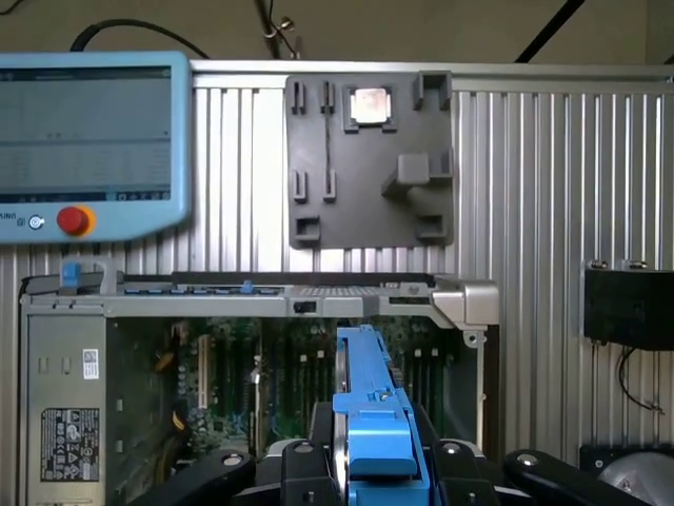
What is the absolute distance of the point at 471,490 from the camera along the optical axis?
0.291 feet

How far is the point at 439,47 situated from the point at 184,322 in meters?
1.29

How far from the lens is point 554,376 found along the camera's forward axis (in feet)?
1.74

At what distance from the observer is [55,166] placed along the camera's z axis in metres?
0.49

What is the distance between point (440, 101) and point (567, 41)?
3.976 feet

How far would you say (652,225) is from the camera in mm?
528

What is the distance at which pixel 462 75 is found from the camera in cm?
52.8

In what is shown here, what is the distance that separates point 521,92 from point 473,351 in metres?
0.35

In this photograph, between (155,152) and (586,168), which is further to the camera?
(586,168)

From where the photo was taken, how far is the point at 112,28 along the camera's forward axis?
1.36 metres

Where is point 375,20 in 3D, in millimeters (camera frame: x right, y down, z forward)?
(131, -791, 1372)

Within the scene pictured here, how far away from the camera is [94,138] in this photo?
0.49 m

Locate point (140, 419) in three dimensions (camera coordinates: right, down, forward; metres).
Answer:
(-0.199, 0.164, 0.417)

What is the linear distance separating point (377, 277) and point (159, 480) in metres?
0.32

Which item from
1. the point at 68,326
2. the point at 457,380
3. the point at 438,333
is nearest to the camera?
the point at 68,326

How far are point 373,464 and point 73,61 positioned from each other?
578 mm

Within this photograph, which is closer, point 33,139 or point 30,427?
point 30,427

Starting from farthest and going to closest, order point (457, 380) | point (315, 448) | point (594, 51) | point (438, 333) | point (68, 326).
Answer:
point (594, 51)
point (438, 333)
point (457, 380)
point (68, 326)
point (315, 448)

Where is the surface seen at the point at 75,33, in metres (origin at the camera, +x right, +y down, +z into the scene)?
(-0.872, -0.750, 1.369)

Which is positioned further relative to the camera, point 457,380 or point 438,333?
point 438,333

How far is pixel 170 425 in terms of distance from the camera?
1.577 ft

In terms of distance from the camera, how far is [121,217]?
0.48 meters

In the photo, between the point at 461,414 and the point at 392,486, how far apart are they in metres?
0.37
